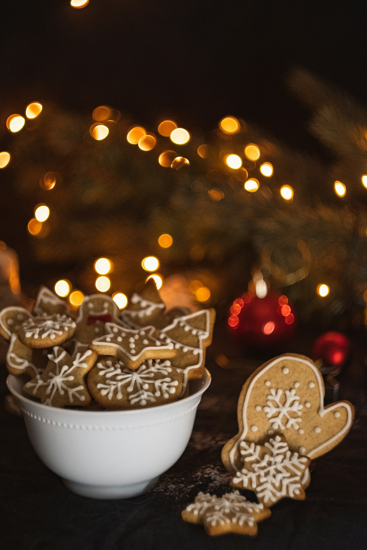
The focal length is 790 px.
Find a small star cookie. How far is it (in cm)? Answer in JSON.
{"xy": [226, 513], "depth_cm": 50.5}
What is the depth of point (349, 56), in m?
0.89
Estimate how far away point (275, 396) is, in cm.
55.6
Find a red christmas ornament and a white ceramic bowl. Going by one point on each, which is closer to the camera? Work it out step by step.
Red christmas ornament: at (261, 319), depth ~ 77.3 cm
White ceramic bowl: at (109, 442), depth ~ 50.9 cm
Comparison: 50.9 < 77.3
Answer: white ceramic bowl
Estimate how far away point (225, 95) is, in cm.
98.5
